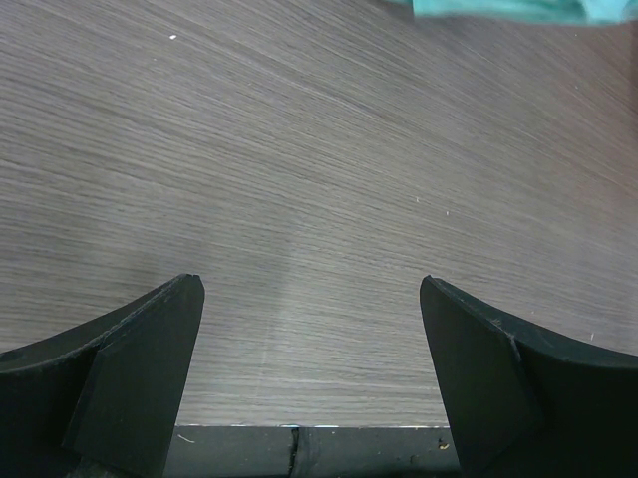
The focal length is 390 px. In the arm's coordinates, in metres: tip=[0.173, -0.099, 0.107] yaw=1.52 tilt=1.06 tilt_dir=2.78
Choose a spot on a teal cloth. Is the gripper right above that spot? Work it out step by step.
Teal cloth: pixel (561, 14)
Spot straight below the gripper: (233, 286)
Gap right in the image ≈ 0.190 m
Gap up in the image ≈ 0.182 m
Image right, in the arm's axes = (cos(yaw), sin(yaw)) = (cos(1.52), sin(1.52)) = (0.051, 0.999)
Image up, in the arm's axes = (-sin(yaw), cos(yaw)) = (-0.999, 0.051)
Move = gap right × image right + gap up × image up = 0.190 × (0.051, 0.999) + 0.182 × (-0.999, 0.051) = (-0.172, 0.199) m
Goal = tip + move = (0.173, -0.099) + (-0.172, 0.199) = (0.001, 0.100) m
Length of the move = √((-0.172)² + 0.199²) = 0.263 m
Lined up (within 0.02 m)? 0.263 ≥ 0.02, so no
